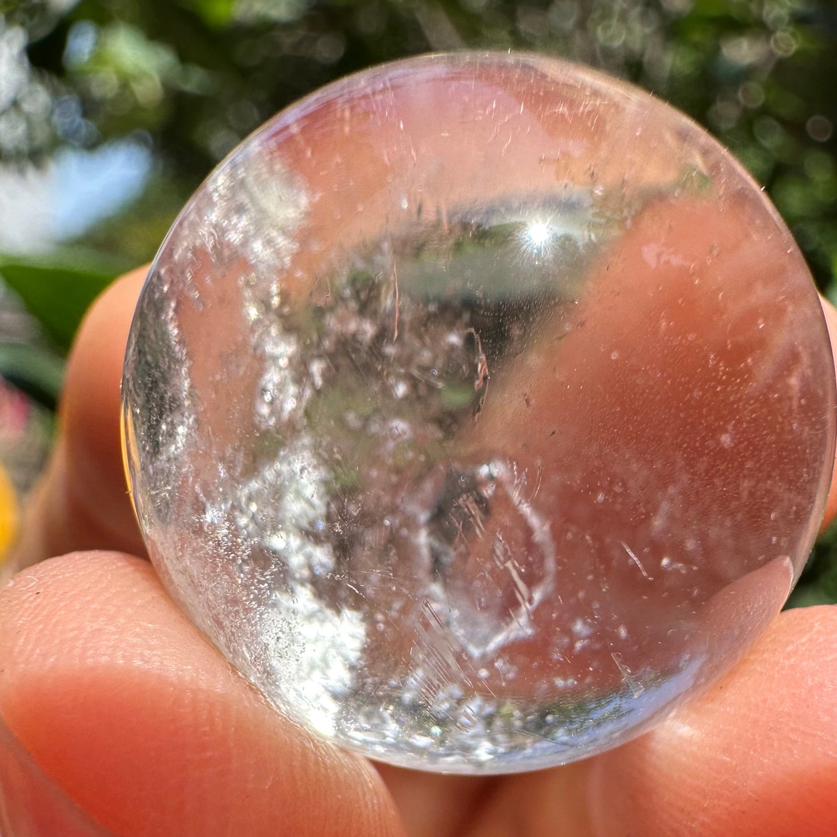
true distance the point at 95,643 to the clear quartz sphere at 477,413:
0.021 m
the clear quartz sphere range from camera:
0.056 m
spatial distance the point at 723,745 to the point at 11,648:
0.034 m
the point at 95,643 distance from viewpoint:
0.063 m
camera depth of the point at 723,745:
0.066 m
